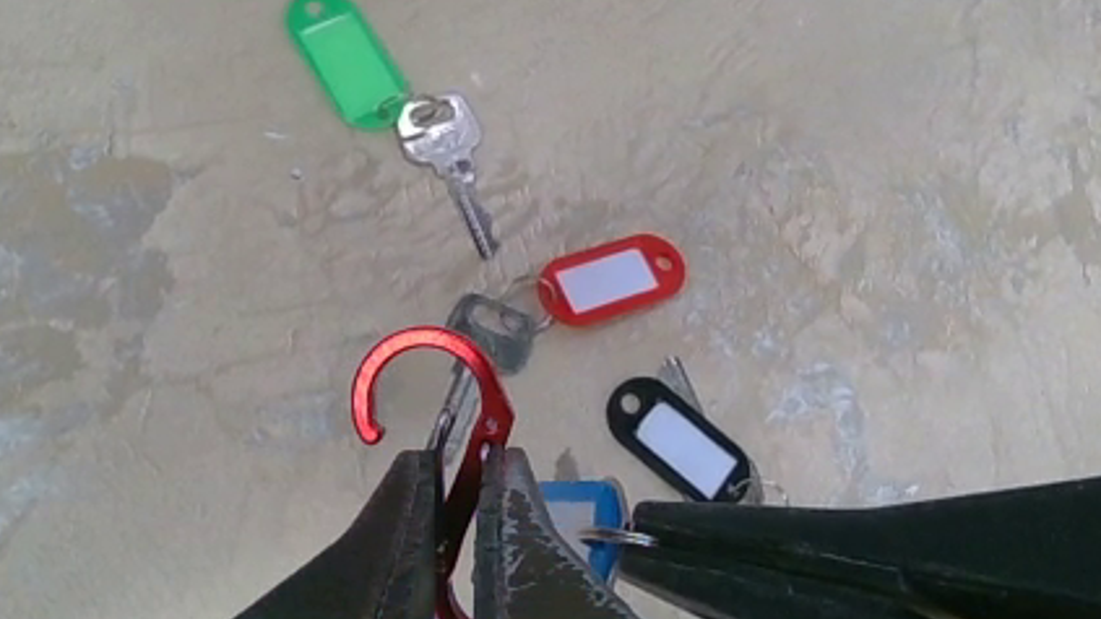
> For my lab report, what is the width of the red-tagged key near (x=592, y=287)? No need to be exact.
2 centimeters.
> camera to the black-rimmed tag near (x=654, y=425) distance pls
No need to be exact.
30 centimeters.
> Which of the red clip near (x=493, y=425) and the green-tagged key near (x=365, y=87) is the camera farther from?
The green-tagged key.
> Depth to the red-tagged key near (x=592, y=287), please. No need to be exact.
30 centimeters.
